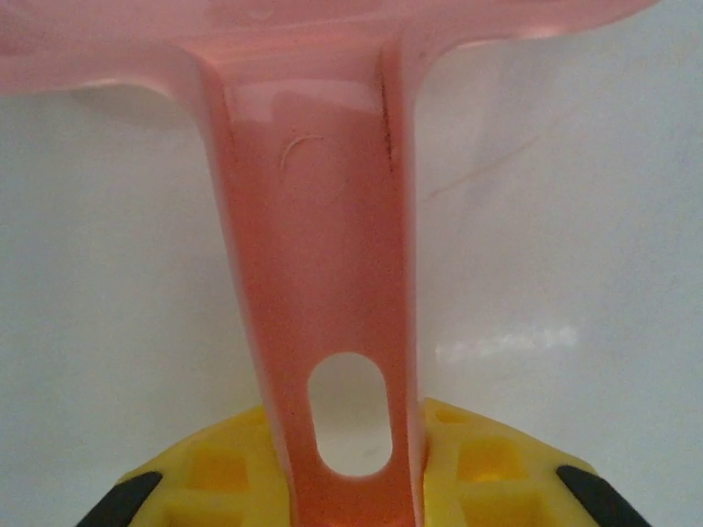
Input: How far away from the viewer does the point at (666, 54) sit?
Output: The point at (666, 54) sits about 8.7 centimeters away.
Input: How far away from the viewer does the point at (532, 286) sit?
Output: The point at (532, 286) sits about 9.7 centimeters away.
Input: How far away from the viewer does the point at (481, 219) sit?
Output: The point at (481, 219) sits about 9.2 centimeters away.
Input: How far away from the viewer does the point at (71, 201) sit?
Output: The point at (71, 201) sits about 8.1 centimeters away.
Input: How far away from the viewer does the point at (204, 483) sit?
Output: The point at (204, 483) sits about 7.2 centimeters away.
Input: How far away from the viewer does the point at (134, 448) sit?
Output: The point at (134, 448) sits about 9.6 centimeters away.
